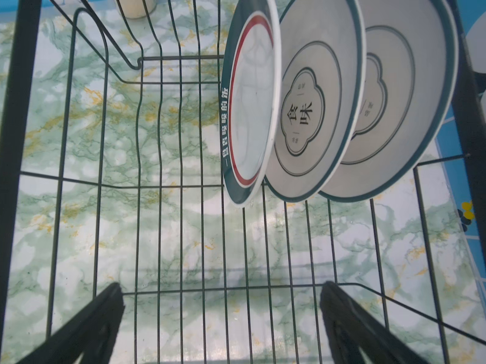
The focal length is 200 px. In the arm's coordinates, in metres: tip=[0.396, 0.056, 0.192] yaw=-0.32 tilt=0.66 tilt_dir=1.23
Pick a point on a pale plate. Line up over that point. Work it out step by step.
Pale plate: pixel (412, 41)
Where the gripper would land: (214, 248)
Error right in the image ≈ 0.134 m
Error up in the image ≈ 0.149 m
Image right, in the arm's axes = (cos(yaw), sin(yaw)) = (cos(-0.32), sin(-0.32)) = (0.949, -0.315)
Image up, in the arm's axes = (-sin(yaw), cos(yaw)) = (0.315, 0.949)
Move = error right * image right + error up * image up = 0.134 * (0.949, -0.315) + 0.149 * (0.315, 0.949) = (0.174, 0.099) m
Target = tip + move = (0.396, 0.056) + (0.174, 0.099) = (0.570, 0.155) m
Length of the move = sqrt(0.174^2 + 0.099^2) = 0.200 m
Lined up before moving (within 0.02 m)? 0.200 >= 0.02, so no
